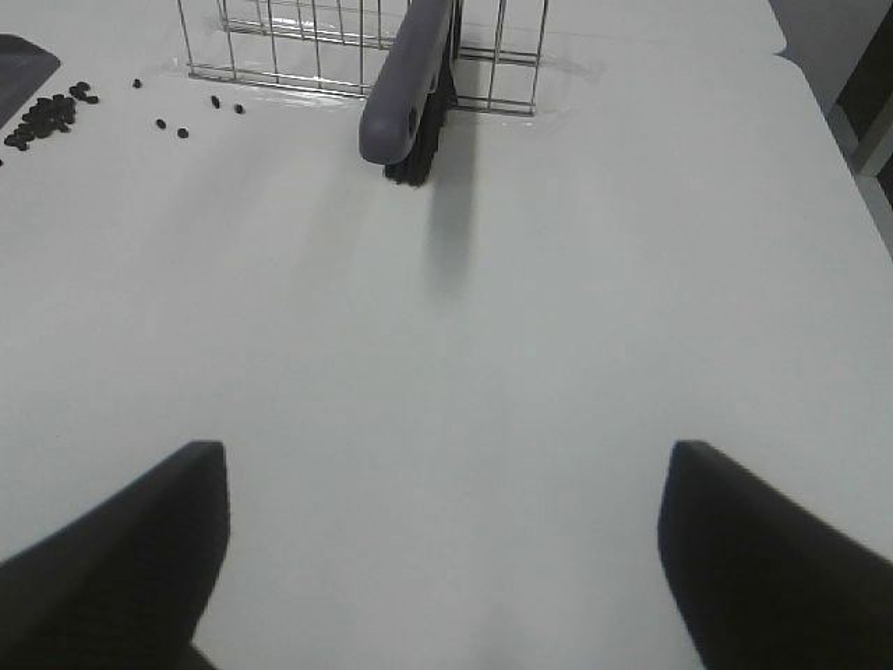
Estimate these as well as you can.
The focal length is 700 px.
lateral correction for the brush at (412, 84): left
